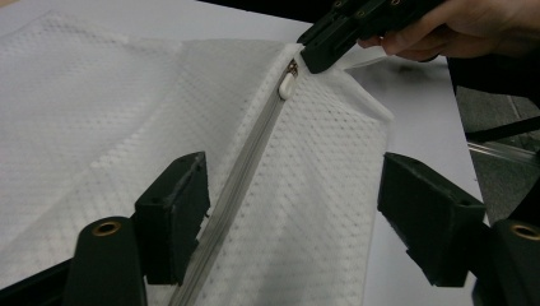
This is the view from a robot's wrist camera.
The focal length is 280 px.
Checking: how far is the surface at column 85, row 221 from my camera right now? about 15.0 centimetres
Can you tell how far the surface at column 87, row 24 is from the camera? about 30.2 centimetres
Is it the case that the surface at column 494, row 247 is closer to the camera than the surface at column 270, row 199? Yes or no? yes
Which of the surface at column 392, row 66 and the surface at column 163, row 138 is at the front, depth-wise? the surface at column 163, row 138
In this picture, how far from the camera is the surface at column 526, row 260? about 5.4 centimetres
